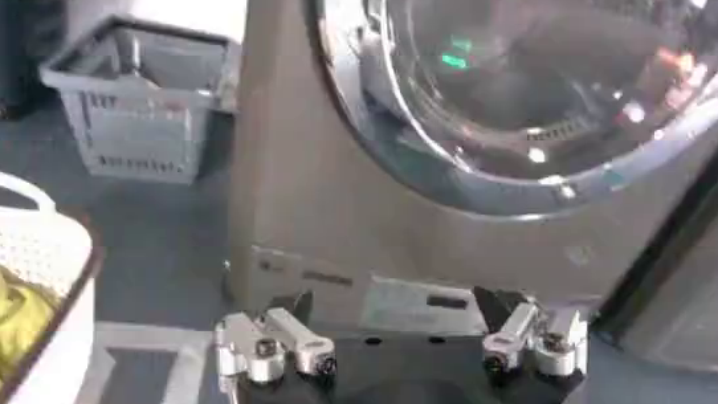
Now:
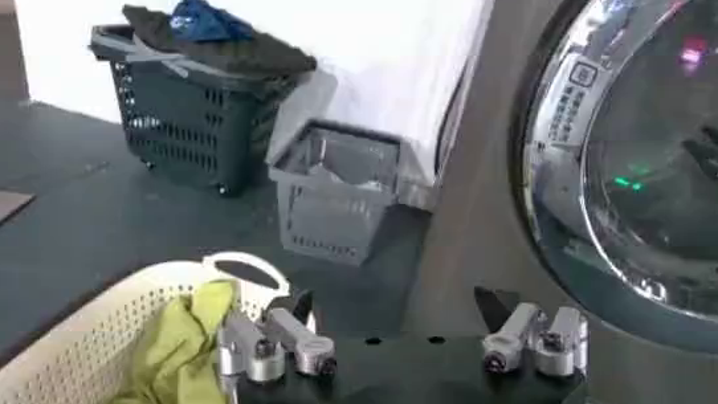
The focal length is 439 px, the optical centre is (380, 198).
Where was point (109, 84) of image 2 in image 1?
out of view
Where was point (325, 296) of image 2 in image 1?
[145, 221]
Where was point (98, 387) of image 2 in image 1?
out of view
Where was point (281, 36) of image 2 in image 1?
out of view
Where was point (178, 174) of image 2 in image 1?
out of view
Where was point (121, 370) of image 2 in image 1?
out of view
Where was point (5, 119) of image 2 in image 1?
out of view
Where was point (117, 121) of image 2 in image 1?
out of view
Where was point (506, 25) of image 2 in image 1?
out of view
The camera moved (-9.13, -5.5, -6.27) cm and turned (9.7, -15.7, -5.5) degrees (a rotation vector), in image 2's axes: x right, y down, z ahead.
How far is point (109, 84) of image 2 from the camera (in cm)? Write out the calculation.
Same point in image 1: out of view, so can't triangulate
Depth by eye ≈ 139.2 cm
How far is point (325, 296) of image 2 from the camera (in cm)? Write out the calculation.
Same point in image 1: (145, 221)
Lens distortion: small
Corrected for the turn = (145, 221) rotated by (-9.7, 15.7, 5.5) degrees = (276, 276)
Parallax in x = 276 − 325 = -49 px
Pixels from centre = 276 − 380 = -104 px
Depth = (focal length × move right − pixels from centre × move ahead) ÷ parallax = (439 × (-9.13) − (-104) × (-6.27)) ÷ (-49) = (-4008.07 − 652.08) ÷ (-49) = -4660.15 ÷ (-49) = 95.1 cm
